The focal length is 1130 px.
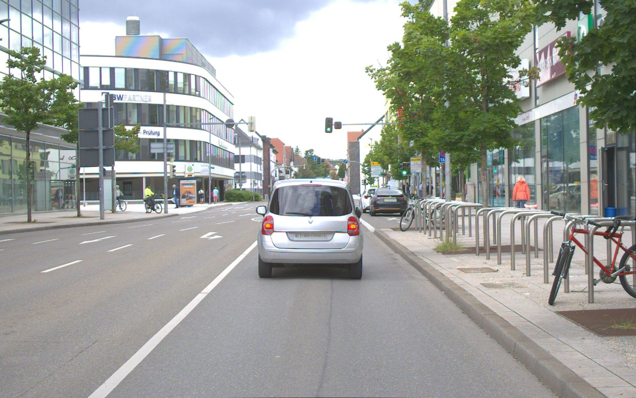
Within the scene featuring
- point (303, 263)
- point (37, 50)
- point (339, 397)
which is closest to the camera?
point (339, 397)

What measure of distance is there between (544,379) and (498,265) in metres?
10.7

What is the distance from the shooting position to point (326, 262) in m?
17.0

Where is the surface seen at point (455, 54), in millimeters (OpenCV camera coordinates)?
(2671, -2670, 21766)

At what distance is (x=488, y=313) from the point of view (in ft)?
40.8

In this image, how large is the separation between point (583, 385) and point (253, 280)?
10193mm

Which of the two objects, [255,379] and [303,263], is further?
[303,263]

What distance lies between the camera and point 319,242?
17.1m

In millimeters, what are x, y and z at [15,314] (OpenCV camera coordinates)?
(-3608, 1419, 13616)

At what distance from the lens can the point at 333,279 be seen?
18.3 m

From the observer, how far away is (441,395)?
8.46 metres

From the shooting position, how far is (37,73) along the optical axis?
163ft

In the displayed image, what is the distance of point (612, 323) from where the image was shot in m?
11.4

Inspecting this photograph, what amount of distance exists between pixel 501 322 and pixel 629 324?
50.8 inches

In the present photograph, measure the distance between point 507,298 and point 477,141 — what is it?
8.69 meters

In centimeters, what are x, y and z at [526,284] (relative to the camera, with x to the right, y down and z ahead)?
(295, 124, 1590)

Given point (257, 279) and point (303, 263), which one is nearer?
point (303, 263)

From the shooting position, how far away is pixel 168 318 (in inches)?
505

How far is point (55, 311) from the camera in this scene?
1392 centimetres

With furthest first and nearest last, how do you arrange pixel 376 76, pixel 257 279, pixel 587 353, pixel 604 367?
pixel 376 76
pixel 257 279
pixel 587 353
pixel 604 367

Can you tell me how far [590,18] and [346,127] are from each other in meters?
65.5

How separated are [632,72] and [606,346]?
261 centimetres

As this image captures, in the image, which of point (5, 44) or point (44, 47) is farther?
point (44, 47)
